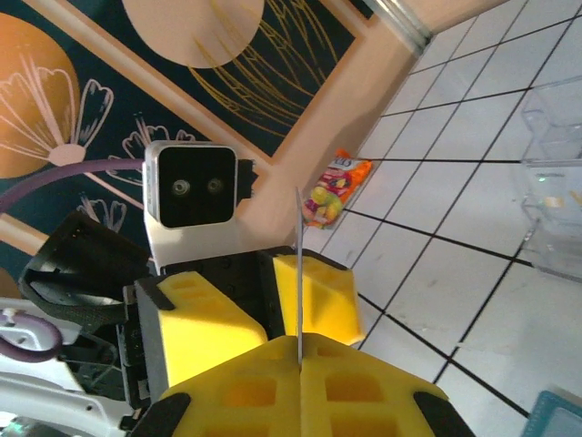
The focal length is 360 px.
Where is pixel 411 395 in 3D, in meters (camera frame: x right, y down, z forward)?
(0.021, 0.030, 0.061)

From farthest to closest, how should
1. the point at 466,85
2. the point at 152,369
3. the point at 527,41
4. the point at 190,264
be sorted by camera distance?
1. the point at 466,85
2. the point at 527,41
3. the point at 190,264
4. the point at 152,369

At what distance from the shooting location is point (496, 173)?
0.369 meters

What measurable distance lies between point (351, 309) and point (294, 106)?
0.640 metres

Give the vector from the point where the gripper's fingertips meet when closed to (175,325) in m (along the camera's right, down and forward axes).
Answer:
(-0.039, -0.002, 0.021)

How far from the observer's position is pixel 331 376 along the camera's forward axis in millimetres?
70

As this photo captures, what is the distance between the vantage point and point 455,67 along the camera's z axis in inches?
22.15

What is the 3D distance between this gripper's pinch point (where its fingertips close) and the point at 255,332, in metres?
0.022

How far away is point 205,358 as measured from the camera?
11.2cm

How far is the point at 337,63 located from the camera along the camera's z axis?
73.5 cm

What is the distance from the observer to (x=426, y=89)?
59.8 centimetres

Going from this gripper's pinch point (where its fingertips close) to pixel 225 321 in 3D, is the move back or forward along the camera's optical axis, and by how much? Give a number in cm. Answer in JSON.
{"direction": "forward", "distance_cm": 2.1}

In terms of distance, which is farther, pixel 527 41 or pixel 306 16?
pixel 306 16

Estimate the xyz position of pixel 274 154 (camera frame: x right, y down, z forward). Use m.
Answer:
(-0.033, -0.136, 0.721)

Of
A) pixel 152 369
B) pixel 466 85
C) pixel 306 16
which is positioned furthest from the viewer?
pixel 306 16

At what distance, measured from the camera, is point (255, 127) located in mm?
701

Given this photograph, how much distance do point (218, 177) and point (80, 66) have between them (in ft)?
1.834

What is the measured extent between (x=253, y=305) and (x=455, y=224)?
26.9 cm

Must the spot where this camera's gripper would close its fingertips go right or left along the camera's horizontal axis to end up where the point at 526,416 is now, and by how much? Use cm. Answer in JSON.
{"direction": "right", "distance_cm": 15.1}

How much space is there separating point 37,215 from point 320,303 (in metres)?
0.643

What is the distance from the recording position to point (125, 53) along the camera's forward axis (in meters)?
0.608

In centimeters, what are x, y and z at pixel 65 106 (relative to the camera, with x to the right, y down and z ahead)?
(-37.3, -19.1, 59.0)

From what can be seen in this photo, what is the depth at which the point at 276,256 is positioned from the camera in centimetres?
18.8

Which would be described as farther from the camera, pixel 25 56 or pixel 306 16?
pixel 306 16

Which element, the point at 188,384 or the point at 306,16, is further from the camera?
the point at 306,16

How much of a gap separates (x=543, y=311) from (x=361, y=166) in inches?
14.30

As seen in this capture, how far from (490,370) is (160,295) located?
0.827ft
